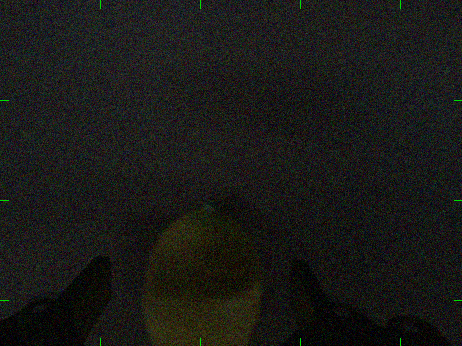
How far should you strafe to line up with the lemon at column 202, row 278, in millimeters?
2 mm right
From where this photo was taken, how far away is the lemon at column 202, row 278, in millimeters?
about 140 mm
